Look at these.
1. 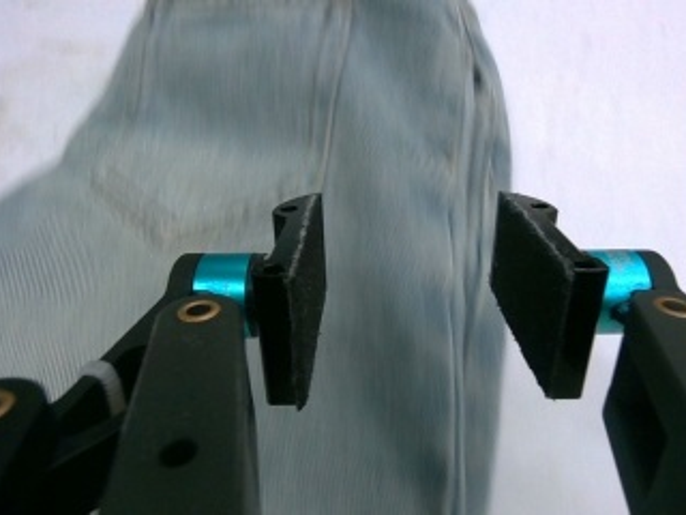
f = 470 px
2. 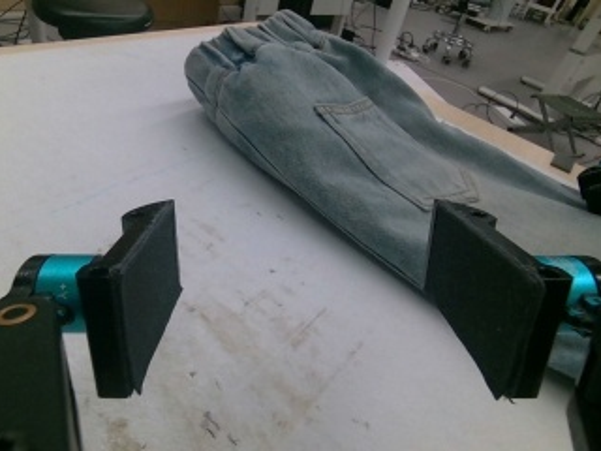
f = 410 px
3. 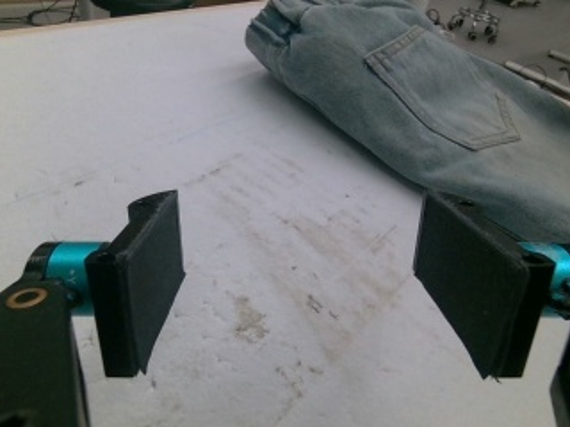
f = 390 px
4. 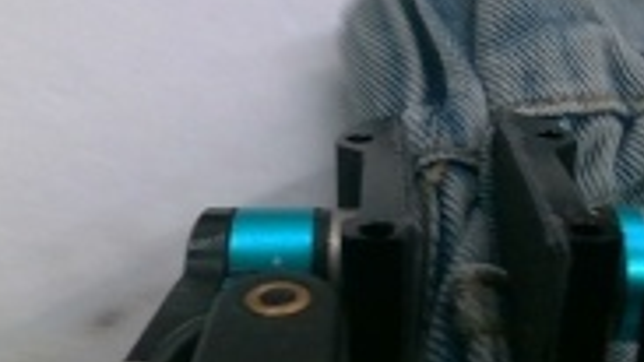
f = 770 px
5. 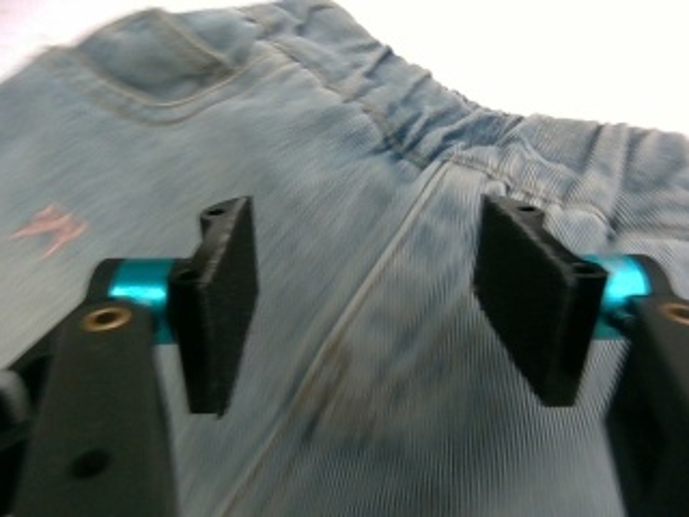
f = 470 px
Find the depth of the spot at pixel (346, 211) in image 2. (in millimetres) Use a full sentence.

The depth of the spot at pixel (346, 211) in image 2 is 237 millimetres.

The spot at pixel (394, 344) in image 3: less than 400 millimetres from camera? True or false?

true

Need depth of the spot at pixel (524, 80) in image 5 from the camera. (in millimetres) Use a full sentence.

From where the picture was taken, the spot at pixel (524, 80) in image 5 is about 209 millimetres away.

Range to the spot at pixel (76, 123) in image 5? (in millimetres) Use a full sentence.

Along the camera's viewing axis, the spot at pixel (76, 123) in image 5 is 166 millimetres out.

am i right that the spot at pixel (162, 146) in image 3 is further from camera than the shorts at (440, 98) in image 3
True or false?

false

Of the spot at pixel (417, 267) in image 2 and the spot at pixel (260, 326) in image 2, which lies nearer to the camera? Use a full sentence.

When the spot at pixel (417, 267) in image 2 and the spot at pixel (260, 326) in image 2 are compared by distance to the camera, the closer is the spot at pixel (260, 326) in image 2.

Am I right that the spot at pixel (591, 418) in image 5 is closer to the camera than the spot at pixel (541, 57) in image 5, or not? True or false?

true

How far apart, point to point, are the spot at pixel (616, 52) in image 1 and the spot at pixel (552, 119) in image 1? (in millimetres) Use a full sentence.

The distance separating the spot at pixel (616, 52) in image 1 and the spot at pixel (552, 119) in image 1 is roughly 70 millimetres.

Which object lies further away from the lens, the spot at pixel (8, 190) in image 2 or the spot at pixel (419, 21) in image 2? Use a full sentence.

Comparing the spot at pixel (8, 190) in image 2 with the spot at pixel (419, 21) in image 2, the object at greater depth is the spot at pixel (419, 21) in image 2.

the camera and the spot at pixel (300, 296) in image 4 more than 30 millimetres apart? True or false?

true

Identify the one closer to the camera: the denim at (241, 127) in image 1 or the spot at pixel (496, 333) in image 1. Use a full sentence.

Depth-wise, of the denim at (241, 127) in image 1 and the spot at pixel (496, 333) in image 1, the nearer is the spot at pixel (496, 333) in image 1.

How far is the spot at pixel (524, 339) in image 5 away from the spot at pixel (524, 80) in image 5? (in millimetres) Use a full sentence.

The spot at pixel (524, 80) in image 5 lies at a distance from the spot at pixel (524, 339) in image 5 of about 163 millimetres.

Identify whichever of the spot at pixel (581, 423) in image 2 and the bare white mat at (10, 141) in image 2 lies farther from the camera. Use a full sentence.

Of the spot at pixel (581, 423) in image 2 and the bare white mat at (10, 141) in image 2, the more distant from the viewpoint is the bare white mat at (10, 141) in image 2.

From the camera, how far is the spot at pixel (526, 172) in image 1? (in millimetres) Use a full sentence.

Along the camera's viewing axis, the spot at pixel (526, 172) in image 1 is 204 millimetres out.

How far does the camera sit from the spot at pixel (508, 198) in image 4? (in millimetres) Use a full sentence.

The spot at pixel (508, 198) in image 4 is at a depth of 100 millimetres.

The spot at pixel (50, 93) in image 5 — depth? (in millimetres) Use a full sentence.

The z-distance from the camera to the spot at pixel (50, 93) in image 5 is 169 millimetres.

